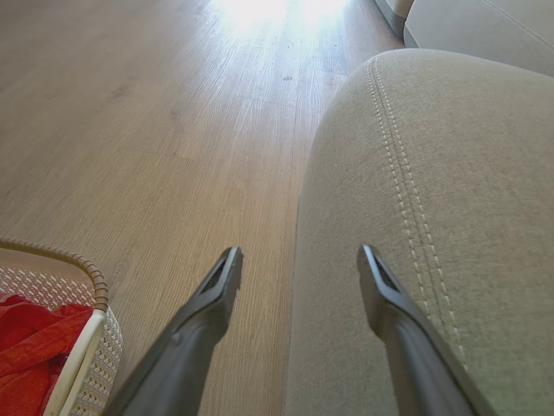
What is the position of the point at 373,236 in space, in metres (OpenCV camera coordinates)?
(0.059, 0.017, 0.172)

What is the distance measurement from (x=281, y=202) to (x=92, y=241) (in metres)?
0.340

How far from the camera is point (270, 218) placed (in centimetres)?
57.3

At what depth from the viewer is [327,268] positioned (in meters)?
0.213

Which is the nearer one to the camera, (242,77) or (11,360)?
(11,360)

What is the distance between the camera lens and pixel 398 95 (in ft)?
0.797

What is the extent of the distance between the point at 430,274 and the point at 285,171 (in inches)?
21.75

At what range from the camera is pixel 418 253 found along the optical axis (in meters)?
0.141

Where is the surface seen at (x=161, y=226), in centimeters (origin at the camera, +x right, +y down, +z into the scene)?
(-20.5, 3.4, 52.7)

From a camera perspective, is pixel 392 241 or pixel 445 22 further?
pixel 445 22

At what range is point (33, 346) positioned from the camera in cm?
30.2

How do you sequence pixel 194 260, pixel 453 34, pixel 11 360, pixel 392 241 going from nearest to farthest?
pixel 392 241 < pixel 11 360 < pixel 194 260 < pixel 453 34

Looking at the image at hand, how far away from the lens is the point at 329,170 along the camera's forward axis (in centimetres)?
26.9

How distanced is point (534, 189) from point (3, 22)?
1.524 metres

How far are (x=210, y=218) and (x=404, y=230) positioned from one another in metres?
0.445

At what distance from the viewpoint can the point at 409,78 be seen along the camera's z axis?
257mm

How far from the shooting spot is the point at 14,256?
299 mm

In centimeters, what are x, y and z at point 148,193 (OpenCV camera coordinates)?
(-25.0, -2.8, 57.4)

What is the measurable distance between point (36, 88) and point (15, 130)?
0.598 feet

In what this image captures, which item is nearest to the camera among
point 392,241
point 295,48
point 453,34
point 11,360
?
point 392,241

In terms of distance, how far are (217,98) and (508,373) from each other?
0.864 m

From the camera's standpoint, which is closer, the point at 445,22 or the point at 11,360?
the point at 11,360

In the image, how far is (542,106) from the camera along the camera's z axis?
8.36 inches
